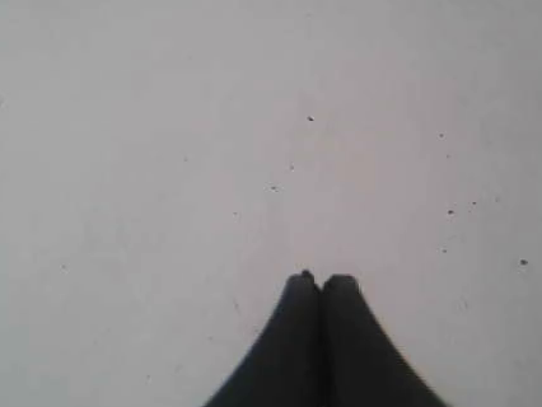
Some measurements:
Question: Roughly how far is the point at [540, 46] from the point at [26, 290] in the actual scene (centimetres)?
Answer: My estimate is 29.9 centimetres.

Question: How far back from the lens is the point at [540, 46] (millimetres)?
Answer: Close to 332 millimetres.

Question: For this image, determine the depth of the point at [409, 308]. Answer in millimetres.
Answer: Maybe 257 millimetres.

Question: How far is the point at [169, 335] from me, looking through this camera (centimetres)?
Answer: Close to 28.6 centimetres.

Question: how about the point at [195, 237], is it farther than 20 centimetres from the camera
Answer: yep

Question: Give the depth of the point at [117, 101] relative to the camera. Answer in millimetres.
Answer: 418 millimetres, roughly.

